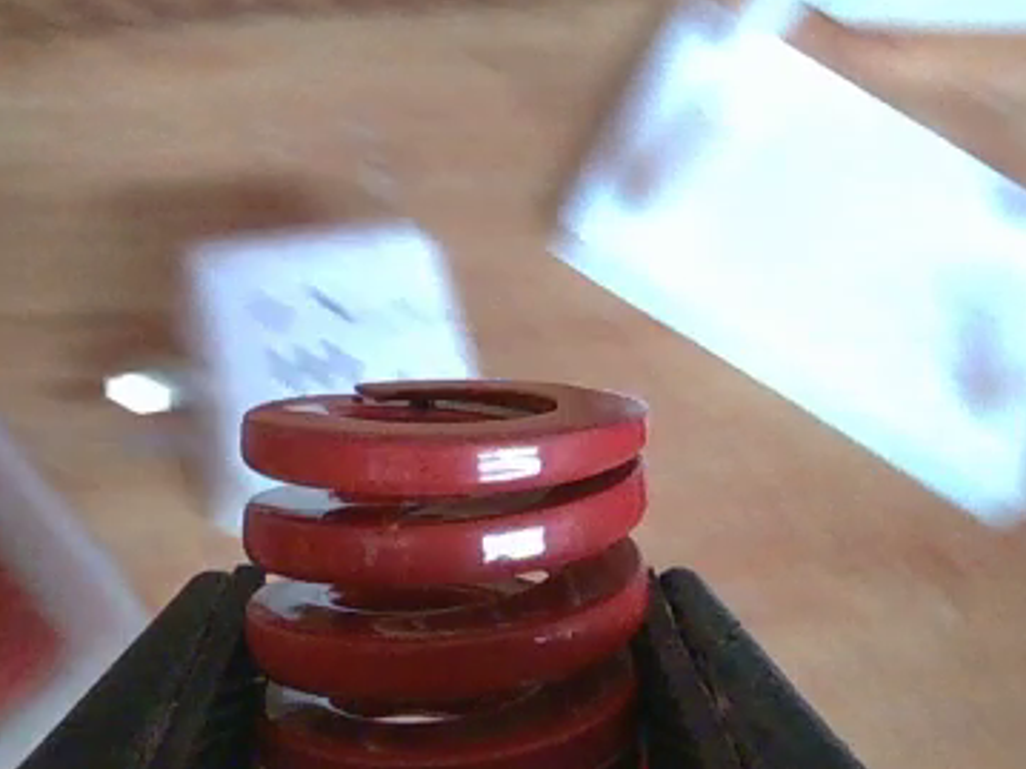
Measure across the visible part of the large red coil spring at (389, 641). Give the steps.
Real size ~ 2.4 cm
Edge pixels: (250, 641), (627, 641)
Apparent size = 627 - 250 = 377 px
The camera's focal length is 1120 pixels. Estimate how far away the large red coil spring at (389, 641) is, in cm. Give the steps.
Depth = focal length * real size / apparent size = 1120 * 2.4 / 377 = 7.1 cm
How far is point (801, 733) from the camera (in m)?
0.063
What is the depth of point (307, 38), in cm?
35.7
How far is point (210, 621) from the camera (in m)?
0.080
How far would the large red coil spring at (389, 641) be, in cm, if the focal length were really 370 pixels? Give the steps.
Depth = focal length * real size / apparent size = 370 * 2.4 / 377 = 2.4 cm
